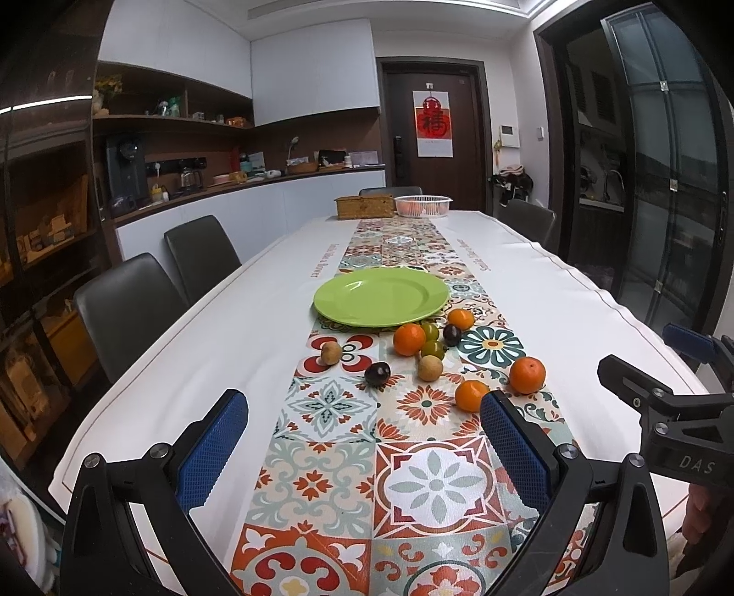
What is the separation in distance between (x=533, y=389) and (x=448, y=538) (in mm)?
170

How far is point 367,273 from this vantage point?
0.540 metres

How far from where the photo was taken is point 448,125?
2.090 m

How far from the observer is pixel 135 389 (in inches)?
11.53

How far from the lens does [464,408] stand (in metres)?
0.241

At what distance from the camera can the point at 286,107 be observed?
1.708 m

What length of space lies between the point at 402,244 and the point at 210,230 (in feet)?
3.023

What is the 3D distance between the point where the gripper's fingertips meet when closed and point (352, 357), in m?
0.214

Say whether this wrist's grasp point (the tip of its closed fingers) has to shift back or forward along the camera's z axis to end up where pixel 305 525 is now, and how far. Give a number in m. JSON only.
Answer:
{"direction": "forward", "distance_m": 0.030}

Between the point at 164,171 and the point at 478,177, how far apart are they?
8.350 feet

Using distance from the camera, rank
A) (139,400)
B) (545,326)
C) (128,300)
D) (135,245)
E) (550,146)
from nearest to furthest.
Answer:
(139,400), (545,326), (128,300), (135,245), (550,146)

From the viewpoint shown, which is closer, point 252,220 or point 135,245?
point 135,245

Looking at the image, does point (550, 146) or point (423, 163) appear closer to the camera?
point (550, 146)

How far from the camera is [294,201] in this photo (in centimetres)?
209.5

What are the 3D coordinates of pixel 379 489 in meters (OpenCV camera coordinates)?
(0.012, 0.138, 0.187)

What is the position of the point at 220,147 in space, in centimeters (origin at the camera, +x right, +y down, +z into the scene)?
(-116.9, -133.8, 180.6)

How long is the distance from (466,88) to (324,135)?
141.7 cm

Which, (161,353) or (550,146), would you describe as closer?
(161,353)

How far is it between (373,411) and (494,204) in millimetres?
2510

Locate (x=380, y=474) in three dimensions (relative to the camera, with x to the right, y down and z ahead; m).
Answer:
(0.013, 0.131, 0.200)

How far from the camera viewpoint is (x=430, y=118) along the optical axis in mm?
2075

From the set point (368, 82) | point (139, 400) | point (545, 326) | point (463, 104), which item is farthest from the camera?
point (463, 104)

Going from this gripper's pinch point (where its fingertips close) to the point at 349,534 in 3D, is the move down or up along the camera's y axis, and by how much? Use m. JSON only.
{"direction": "down", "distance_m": 0.123}

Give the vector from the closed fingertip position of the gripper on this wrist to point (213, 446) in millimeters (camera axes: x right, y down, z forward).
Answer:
(-49, 10, -55)

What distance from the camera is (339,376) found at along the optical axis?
0.315 m

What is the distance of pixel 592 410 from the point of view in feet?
0.696

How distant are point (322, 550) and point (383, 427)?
0.411 feet
